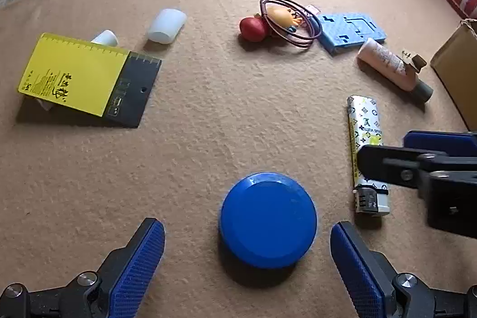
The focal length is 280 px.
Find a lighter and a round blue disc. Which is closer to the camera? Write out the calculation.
Lighter: at (365, 122), depth: about 17.7 cm
Round blue disc: at (268, 219), depth: about 13.6 cm
Compare the depths: 13.6 < 17.7
Closer: round blue disc
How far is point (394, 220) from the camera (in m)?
0.16
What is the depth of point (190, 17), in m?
0.21
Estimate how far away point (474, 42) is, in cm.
17.7
